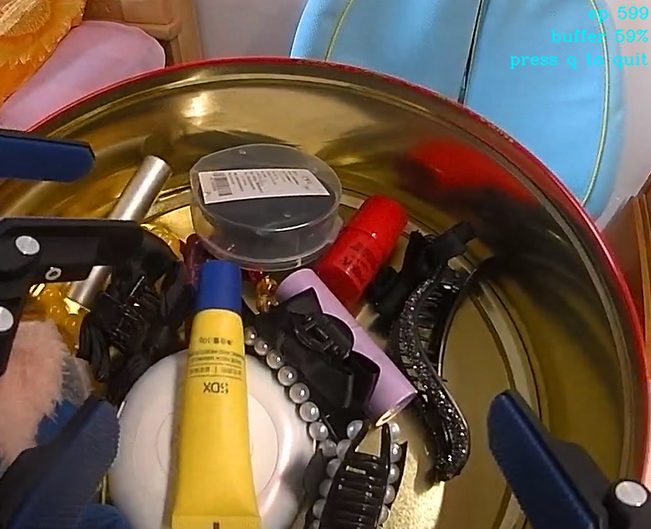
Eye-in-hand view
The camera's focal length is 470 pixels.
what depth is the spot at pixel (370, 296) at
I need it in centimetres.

21.6

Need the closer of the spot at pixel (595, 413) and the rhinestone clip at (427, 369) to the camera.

spot at pixel (595, 413)

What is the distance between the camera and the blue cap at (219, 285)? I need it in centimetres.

17.0

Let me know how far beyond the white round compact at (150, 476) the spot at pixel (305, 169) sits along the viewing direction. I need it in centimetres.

9.4

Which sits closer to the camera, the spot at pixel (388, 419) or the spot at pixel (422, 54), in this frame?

spot at pixel (388, 419)

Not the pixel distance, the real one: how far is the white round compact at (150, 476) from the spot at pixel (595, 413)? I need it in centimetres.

16.0

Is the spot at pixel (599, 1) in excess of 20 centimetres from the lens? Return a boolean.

true

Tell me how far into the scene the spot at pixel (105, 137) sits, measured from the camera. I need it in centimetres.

20.5

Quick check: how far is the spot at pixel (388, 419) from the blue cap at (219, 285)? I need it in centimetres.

8.8

